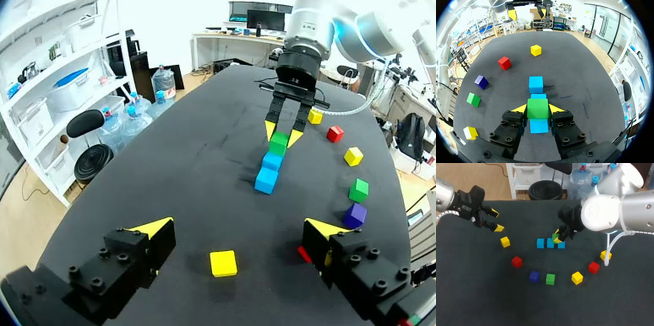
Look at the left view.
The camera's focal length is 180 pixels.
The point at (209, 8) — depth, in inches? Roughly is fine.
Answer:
92 inches
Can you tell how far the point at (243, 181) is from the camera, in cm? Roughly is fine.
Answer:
31 centimeters
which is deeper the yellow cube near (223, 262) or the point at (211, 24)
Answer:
the point at (211, 24)
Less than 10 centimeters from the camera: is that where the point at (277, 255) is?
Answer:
no
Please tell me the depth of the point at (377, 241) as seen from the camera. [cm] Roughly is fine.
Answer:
19 centimeters
